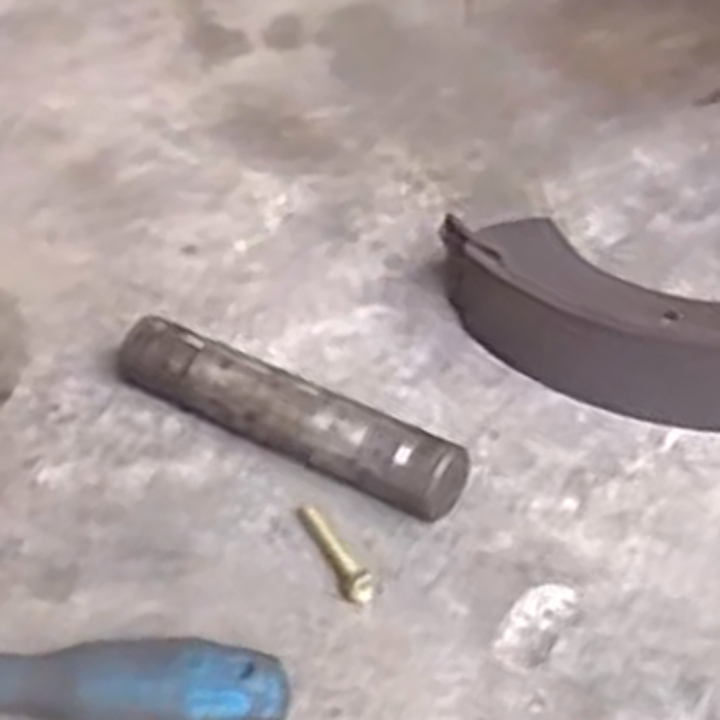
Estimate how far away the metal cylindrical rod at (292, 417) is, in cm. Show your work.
Endpoints: (123, 338), (461, 492)
True span ≈ 12.2 cm
Span in the image = √((461 − 123)² + (492 − 338)²) = 371 px
Focal length ≈ 1460 px
Depth = focal length × true span ÷ span in the image = 1460 × 12.2 ÷ 371 = 48.0 cm
